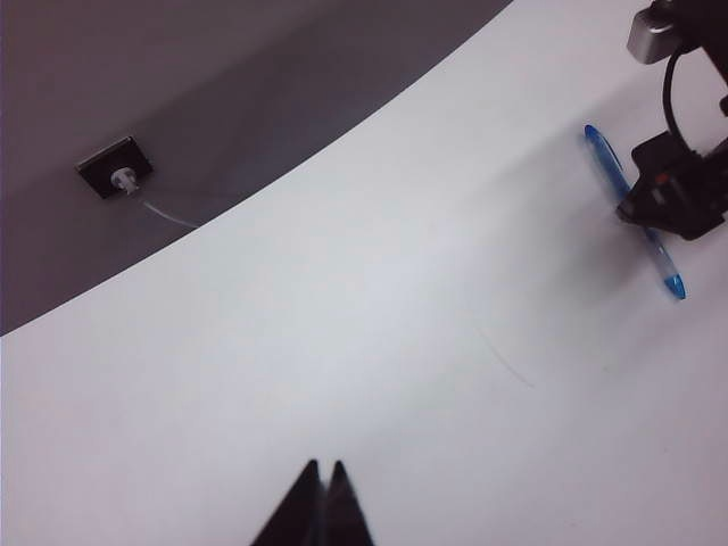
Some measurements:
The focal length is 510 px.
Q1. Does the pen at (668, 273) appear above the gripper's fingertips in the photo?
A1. Yes.

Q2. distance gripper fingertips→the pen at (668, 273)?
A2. Approximately 367 millimeters.

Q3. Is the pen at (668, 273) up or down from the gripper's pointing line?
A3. Down.

